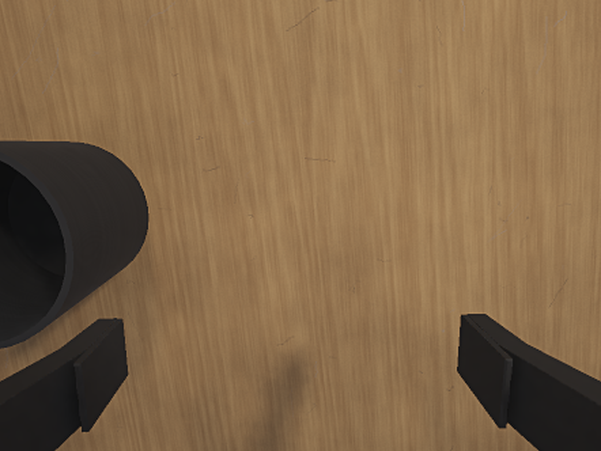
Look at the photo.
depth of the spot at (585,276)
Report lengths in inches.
9.9 inches
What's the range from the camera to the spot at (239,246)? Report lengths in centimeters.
24.2 centimeters
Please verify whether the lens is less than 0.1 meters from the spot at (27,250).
no
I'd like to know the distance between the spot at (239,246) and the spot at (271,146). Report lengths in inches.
2.4 inches
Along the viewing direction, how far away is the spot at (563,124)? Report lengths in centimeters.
23.4 centimeters
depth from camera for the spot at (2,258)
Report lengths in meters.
0.216 meters
